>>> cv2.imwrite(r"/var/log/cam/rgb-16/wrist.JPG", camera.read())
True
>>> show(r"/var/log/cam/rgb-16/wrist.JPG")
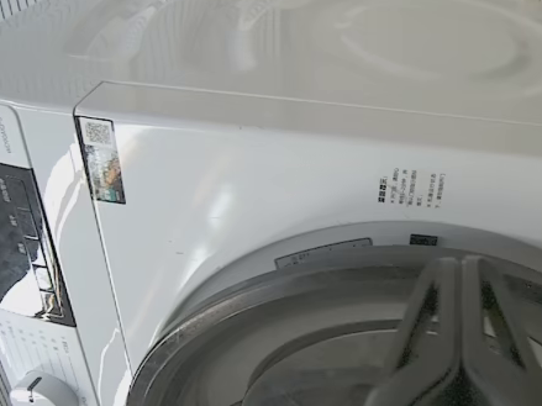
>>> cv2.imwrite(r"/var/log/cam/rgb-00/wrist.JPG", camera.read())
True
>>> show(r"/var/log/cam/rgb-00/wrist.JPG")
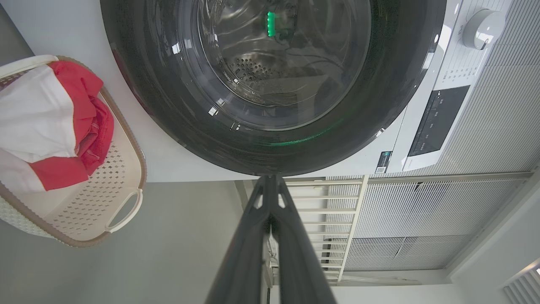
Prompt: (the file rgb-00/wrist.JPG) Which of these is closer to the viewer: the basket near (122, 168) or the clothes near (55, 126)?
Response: The clothes.

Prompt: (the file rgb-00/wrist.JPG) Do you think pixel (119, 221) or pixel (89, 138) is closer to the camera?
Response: Pixel (89, 138).

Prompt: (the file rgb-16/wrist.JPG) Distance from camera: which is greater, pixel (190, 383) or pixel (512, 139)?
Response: Pixel (190, 383).

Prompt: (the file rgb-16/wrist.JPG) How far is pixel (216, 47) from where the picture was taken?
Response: 554 mm.

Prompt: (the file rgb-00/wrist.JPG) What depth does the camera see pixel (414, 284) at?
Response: 2259 mm.

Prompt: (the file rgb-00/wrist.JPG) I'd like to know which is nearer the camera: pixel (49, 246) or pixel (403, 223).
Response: Pixel (49, 246).

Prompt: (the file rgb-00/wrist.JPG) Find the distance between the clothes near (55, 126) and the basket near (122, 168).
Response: 179 mm.

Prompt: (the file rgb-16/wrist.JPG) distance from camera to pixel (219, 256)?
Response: 486 mm.

